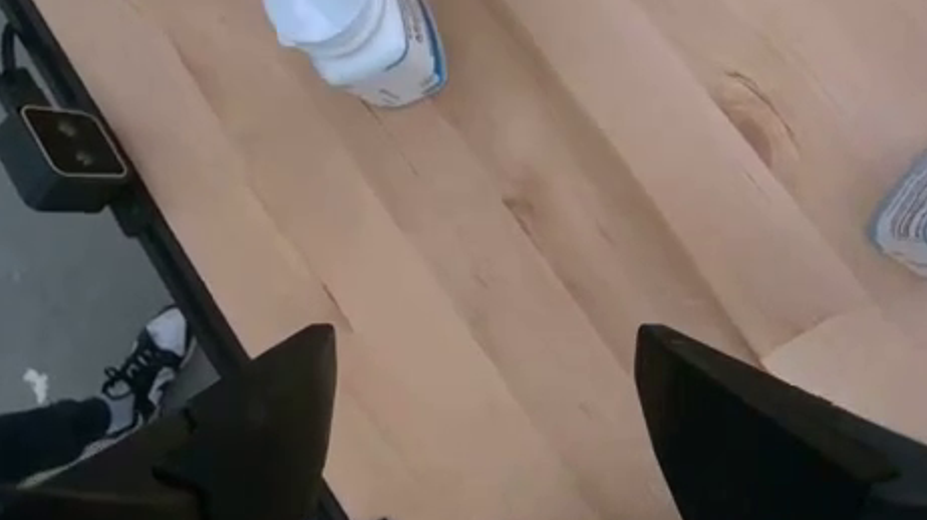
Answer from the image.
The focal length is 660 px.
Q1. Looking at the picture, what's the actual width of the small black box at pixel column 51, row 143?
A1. ~5.3 cm.

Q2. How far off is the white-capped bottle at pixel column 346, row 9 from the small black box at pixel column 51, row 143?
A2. ~18.1 cm.

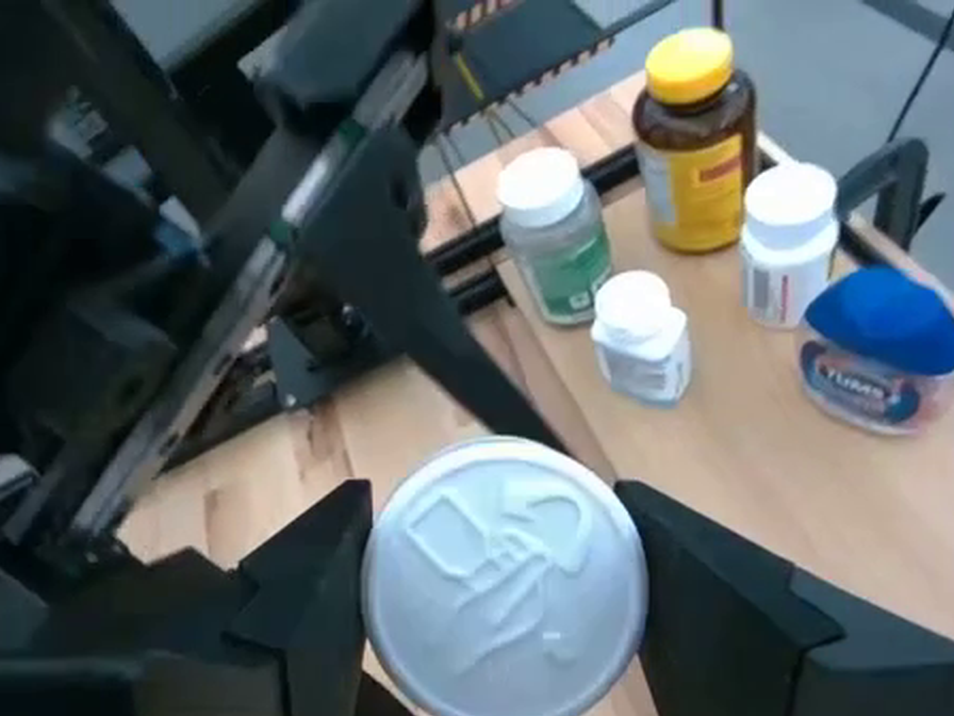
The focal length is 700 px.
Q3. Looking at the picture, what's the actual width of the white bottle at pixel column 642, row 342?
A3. ~5.1 cm.

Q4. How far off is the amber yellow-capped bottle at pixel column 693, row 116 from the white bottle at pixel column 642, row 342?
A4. ~14.1 cm.

